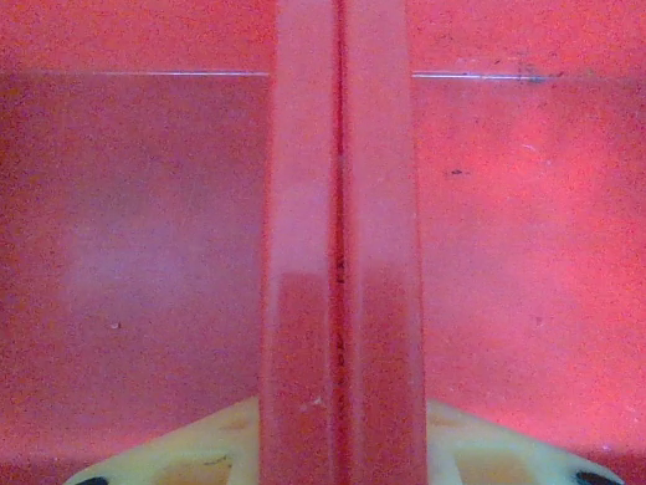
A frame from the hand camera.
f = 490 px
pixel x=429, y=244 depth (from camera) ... 139 mm
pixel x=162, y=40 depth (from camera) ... 135 mm
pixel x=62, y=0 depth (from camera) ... 120 mm
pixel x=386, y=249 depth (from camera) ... 62 mm
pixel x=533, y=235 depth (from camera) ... 141 mm
